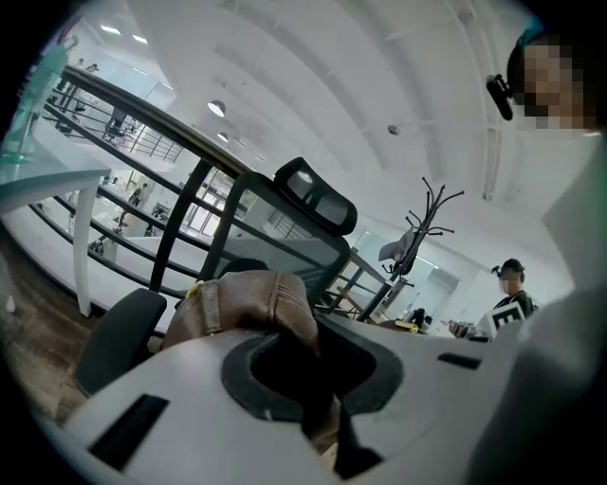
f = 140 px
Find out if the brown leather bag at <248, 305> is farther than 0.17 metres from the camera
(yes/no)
No
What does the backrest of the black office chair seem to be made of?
It seems to be made of a see-through mesh fabric.
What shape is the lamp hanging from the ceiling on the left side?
Round, like a dome
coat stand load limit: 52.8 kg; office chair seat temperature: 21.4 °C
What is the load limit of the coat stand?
The coat stand's load limit is 52.8 kg.
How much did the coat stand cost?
I can't tell what the coat stand cost from the photo.
